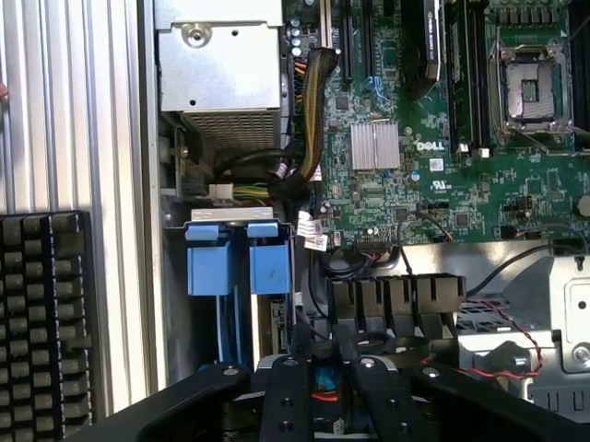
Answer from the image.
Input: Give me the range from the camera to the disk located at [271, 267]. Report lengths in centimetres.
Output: 19.9 centimetres.
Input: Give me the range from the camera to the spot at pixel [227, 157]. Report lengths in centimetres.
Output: 29.2 centimetres.
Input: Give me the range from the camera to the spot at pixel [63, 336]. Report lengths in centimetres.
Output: 31.5 centimetres.
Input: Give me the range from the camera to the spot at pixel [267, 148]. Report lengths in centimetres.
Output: 25.5 centimetres.
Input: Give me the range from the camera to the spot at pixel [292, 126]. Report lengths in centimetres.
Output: 32.7 centimetres.
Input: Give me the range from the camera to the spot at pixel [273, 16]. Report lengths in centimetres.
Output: 19.0 centimetres.
